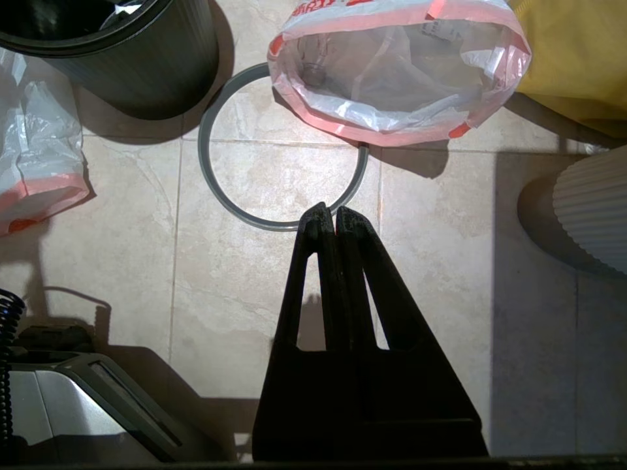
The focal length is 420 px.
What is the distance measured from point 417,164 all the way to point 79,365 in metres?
0.509

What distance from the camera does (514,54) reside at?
1.219 ft

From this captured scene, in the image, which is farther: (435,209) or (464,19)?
(435,209)

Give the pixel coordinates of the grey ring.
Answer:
(250, 208)

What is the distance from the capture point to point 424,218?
639 mm

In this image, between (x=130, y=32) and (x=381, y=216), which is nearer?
(x=130, y=32)

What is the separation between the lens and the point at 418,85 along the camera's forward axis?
1.630ft

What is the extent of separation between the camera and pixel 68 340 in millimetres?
536

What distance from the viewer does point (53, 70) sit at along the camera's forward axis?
0.634 metres

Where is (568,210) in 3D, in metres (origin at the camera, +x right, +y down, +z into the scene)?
(0.318, -0.031, 0.532)

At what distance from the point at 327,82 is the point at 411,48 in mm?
193

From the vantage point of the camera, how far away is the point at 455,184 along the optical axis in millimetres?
643

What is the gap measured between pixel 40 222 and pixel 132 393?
345 millimetres

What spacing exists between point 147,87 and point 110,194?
200 millimetres

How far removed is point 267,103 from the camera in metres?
0.642

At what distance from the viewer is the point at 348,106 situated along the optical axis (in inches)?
23.69

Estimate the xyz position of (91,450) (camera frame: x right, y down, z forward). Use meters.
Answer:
(-0.199, 0.193, 0.370)
